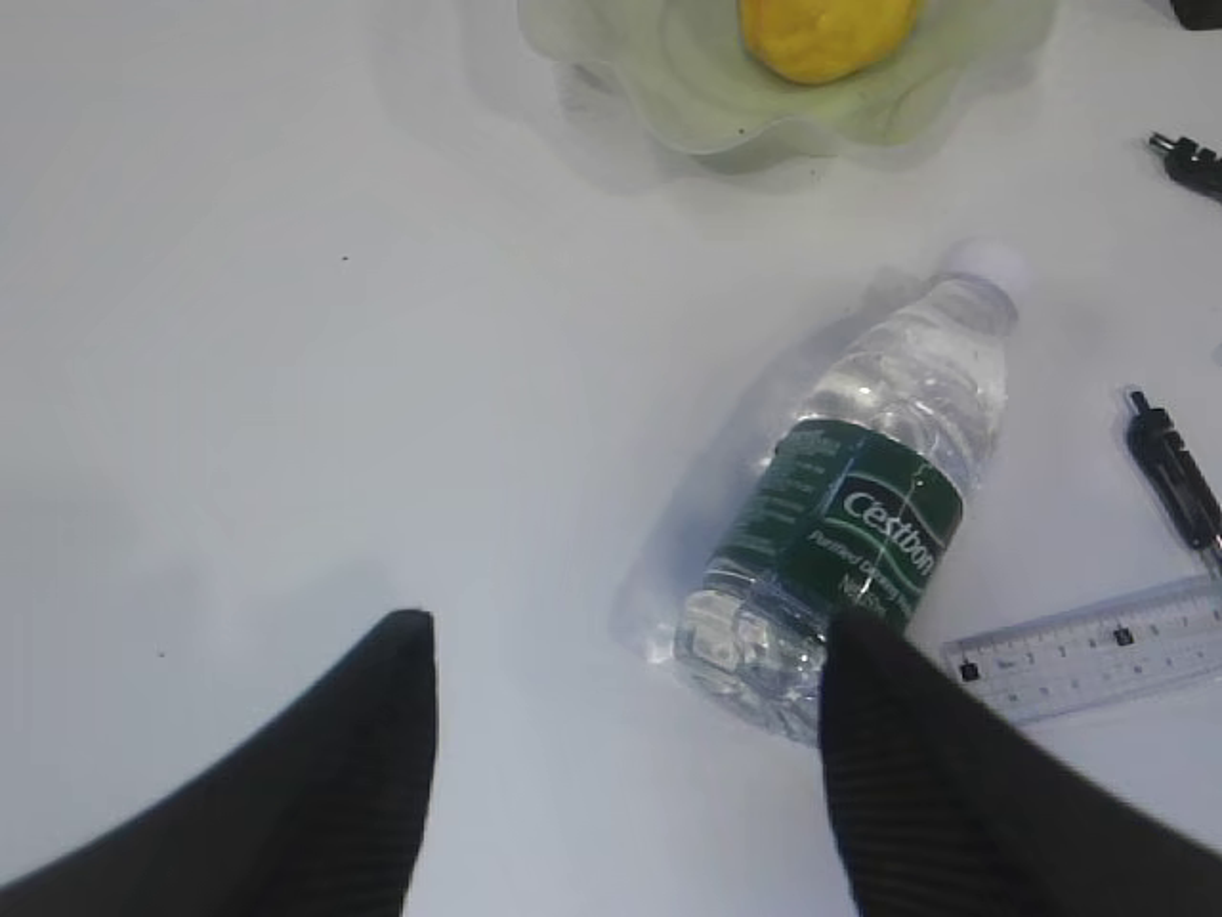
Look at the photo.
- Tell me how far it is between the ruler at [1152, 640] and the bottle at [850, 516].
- ~12.2 cm
